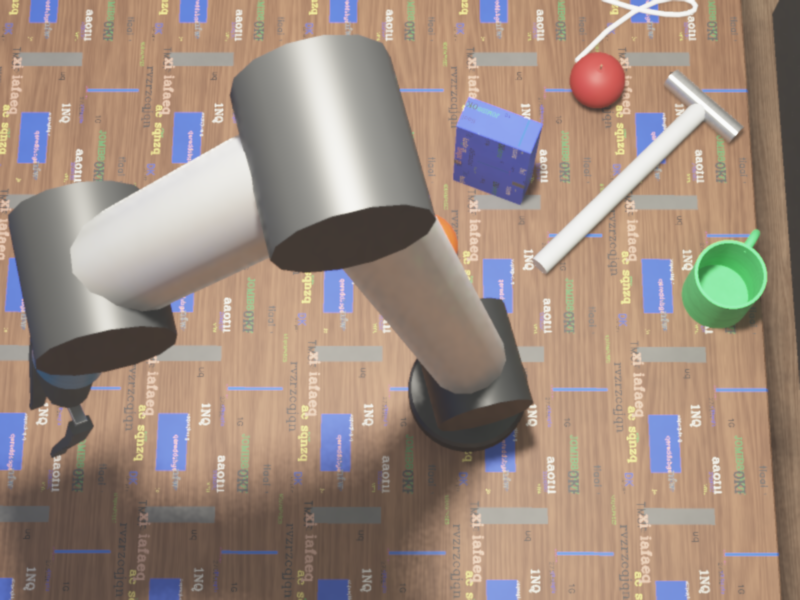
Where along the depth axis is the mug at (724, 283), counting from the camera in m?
~1.75 meters.
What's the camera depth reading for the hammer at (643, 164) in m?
~1.77 meters.
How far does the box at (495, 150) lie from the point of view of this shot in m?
~1.66 meters.
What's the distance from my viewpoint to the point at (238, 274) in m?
~1.77 meters.
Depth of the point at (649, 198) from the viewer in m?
~1.79 meters.
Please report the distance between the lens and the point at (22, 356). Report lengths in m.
~1.74 meters.
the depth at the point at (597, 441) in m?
~1.70 meters.
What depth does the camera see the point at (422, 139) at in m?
~1.81 meters.
